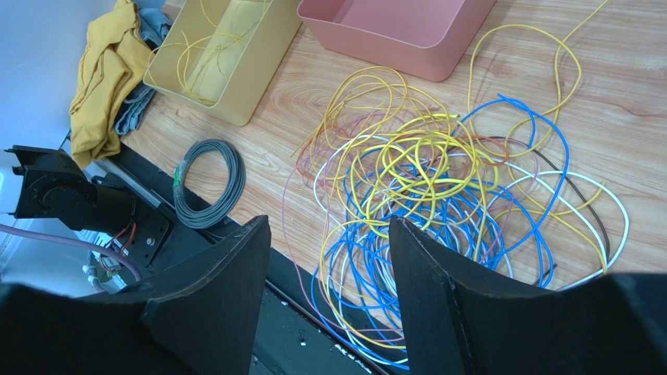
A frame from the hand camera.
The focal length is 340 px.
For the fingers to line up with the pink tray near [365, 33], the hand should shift 4 centimetres to the right.
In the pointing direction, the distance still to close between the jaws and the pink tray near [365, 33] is 24 centimetres.
